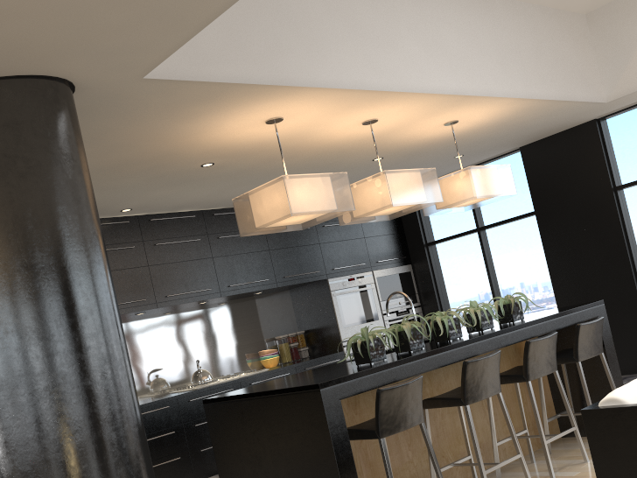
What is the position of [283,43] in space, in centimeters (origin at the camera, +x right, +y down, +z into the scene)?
(-20, -112, 452)

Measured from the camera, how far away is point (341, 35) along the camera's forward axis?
15.9 ft

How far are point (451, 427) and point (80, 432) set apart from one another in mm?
3055

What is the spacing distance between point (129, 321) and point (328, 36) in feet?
13.1

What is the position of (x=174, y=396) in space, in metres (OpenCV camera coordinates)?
(-1.31, 1.43, 6.97)

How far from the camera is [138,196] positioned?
21.1 ft

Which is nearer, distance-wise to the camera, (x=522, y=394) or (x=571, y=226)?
(x=522, y=394)

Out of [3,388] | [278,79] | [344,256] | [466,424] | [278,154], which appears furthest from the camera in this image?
[344,256]

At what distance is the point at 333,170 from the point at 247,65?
2.97 m

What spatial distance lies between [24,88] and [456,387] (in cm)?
365

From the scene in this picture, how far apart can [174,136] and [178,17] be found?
1731mm

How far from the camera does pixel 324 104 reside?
500 cm

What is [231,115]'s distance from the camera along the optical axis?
15.6ft

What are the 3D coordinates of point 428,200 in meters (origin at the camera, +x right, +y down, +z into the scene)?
(0.78, -0.27, 5.50)

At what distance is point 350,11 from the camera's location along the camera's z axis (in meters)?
4.96

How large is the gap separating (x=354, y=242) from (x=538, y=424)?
4.08 metres

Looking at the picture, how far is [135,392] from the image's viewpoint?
139 inches

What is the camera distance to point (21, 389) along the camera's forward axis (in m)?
3.26

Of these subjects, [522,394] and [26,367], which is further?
[522,394]

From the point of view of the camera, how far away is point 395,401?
4.29 metres

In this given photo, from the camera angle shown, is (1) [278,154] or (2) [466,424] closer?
(2) [466,424]

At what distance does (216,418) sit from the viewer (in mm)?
4846

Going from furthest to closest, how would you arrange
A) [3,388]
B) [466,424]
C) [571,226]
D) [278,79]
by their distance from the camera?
[571,226] → [466,424] → [278,79] → [3,388]
